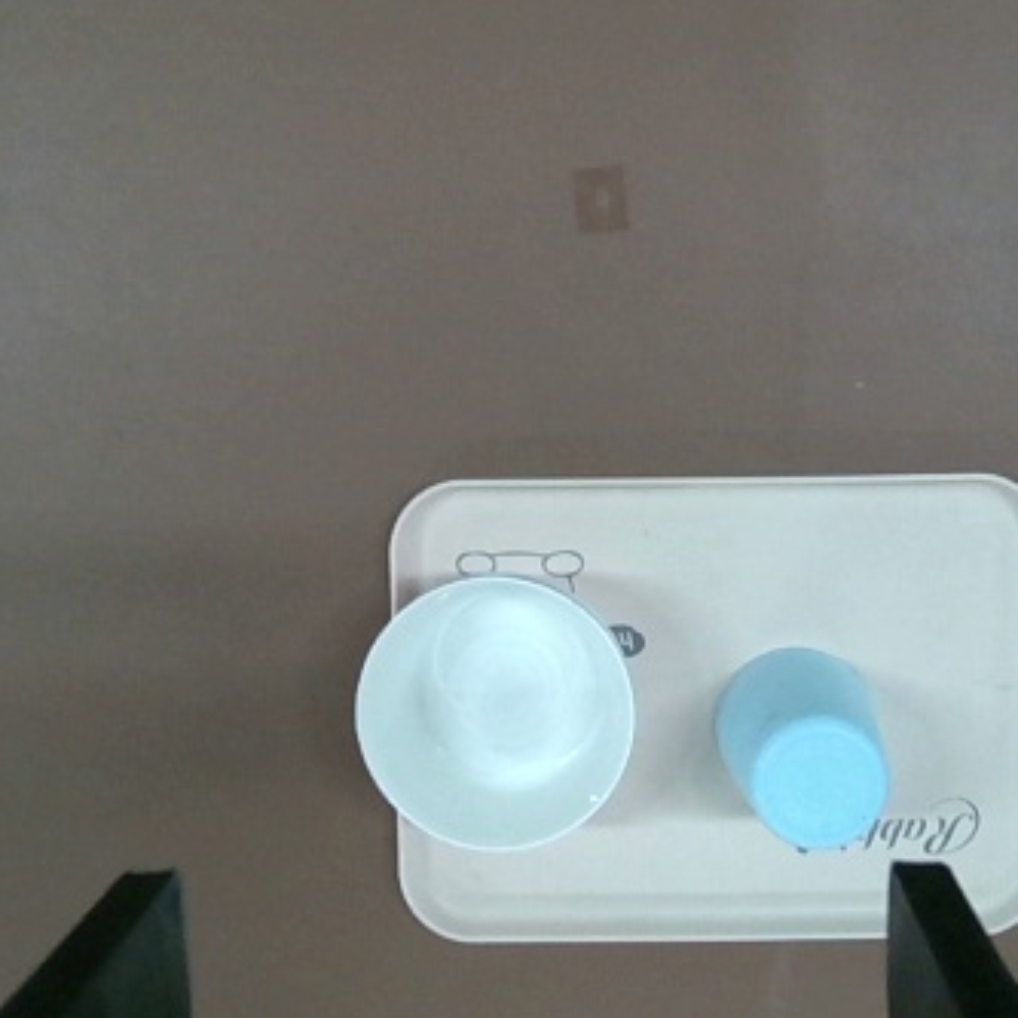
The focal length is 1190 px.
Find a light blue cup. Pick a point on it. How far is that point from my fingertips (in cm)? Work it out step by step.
Where the fingertips would meet: at (543, 886), depth ≈ 16.4 cm
Light blue cup: at (802, 747), depth ≈ 47.5 cm
Ahead = object depth - fingertip depth = 47.5 - 16.4 = 31.1 cm
Right of the fingertips ≈ 8.4 cm
Down from the fingertips ≈ 6.2 cm
Total distance = √(ahead² + right² + down²) = √(31.1² + 8.4² + 6.2²) = 32.8 cm
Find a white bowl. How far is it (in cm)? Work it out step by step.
Position in the image: (496, 701)
Edge pixels: (356, 713), (631, 713)
Apparent span = 631 - 356 = 275 px
True span ≈ 11.8 cm
Distance = focal length × true span / apparent span = 1190 × 11.8 / 275 = 51.1 cm
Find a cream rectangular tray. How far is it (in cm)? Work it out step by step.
Position in the image: (903, 576)
Edge pixels: (720, 481), (725, 936)
Apparent span = √((725 - 720)² + (936 - 481)²) = 455 px
True span ≈ 21.9 cm
Distance = focal length × true span / apparent span = 1190 × 21.9 / 455 = 57.3 cm
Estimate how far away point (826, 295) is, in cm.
55.0
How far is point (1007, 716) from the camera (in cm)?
55.8
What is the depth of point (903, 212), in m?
0.547
